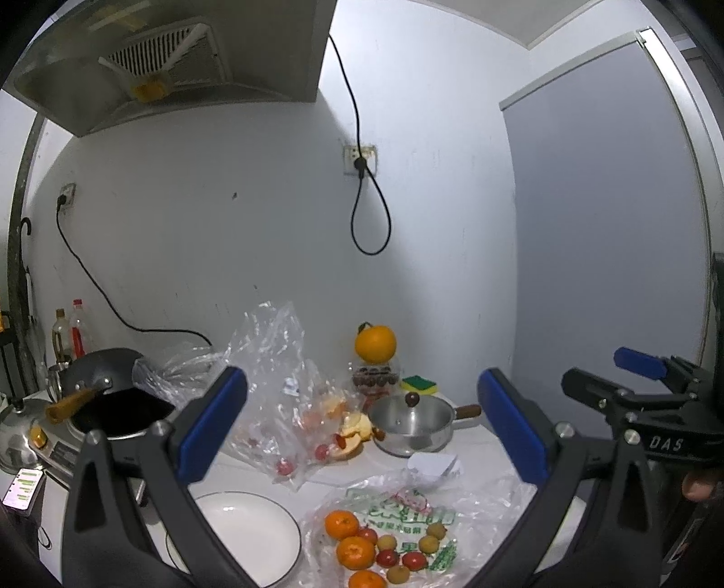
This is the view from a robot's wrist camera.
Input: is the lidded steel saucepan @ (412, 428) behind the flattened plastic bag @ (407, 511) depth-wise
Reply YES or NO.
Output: YES
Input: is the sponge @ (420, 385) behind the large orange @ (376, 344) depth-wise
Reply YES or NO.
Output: YES
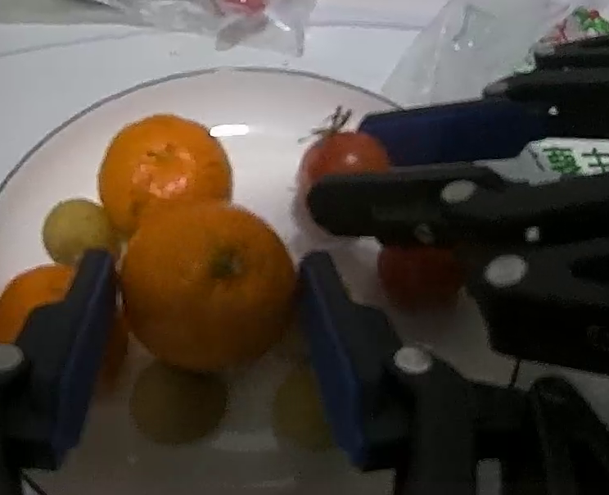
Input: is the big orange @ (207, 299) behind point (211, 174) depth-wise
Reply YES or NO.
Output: NO
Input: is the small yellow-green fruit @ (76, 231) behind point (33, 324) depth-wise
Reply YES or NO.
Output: YES
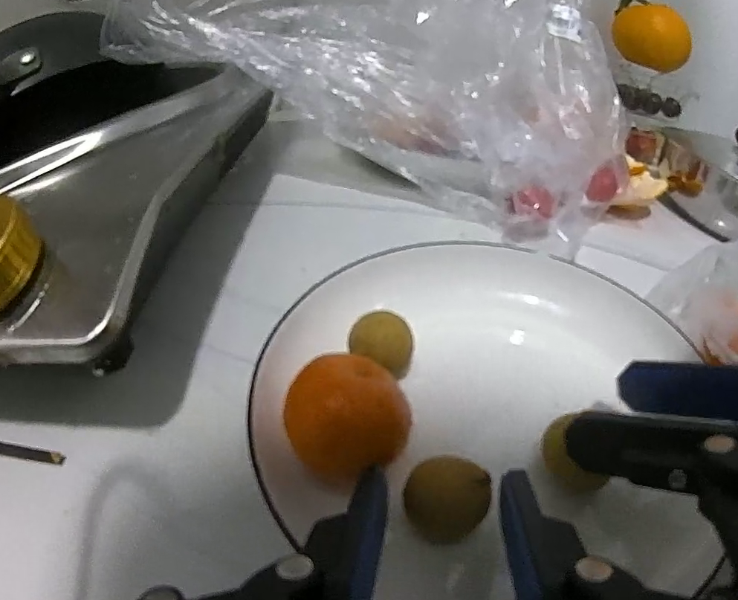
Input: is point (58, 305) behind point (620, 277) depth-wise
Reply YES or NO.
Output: NO
